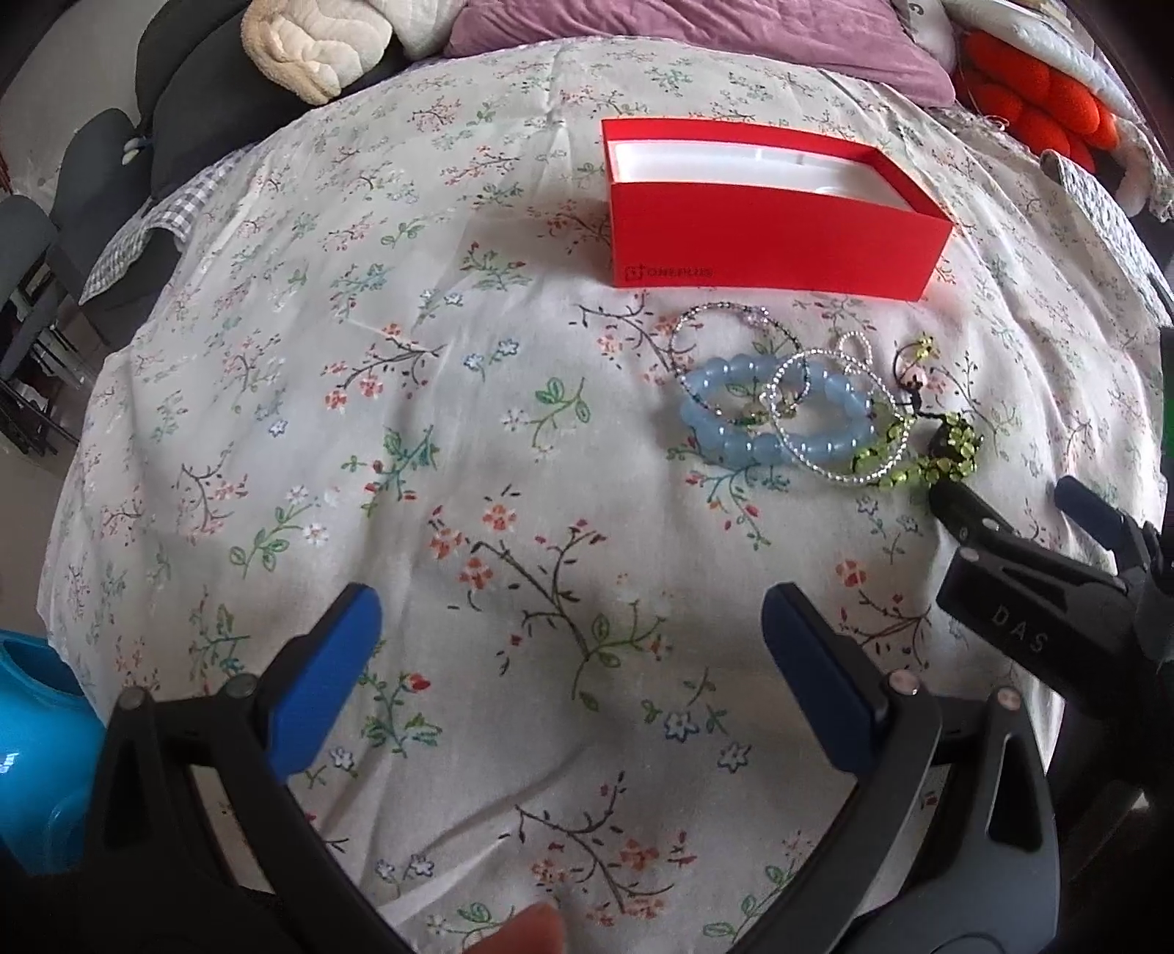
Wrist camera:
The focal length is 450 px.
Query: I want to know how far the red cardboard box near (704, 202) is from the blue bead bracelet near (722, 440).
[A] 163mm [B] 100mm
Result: [B] 100mm
